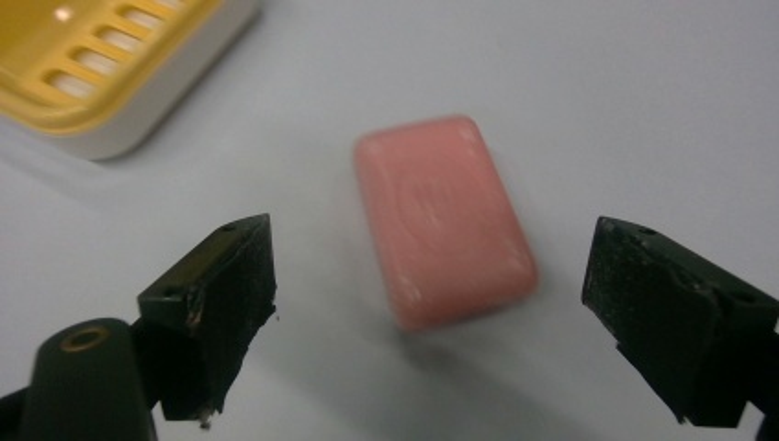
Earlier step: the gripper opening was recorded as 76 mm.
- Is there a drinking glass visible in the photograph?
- No, there is not
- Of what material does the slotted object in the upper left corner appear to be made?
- Most likely plastic
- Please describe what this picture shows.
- A pink bar of soap rests on a pale surface between two black gripper fingers, with part of a yellow and white slotted dish visible in the upper left corner.
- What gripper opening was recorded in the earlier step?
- The recorded gripper opening was 76 mm.
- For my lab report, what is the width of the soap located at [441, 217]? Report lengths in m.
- That'd be about 0.052 meters.
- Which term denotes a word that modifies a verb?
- An adverb
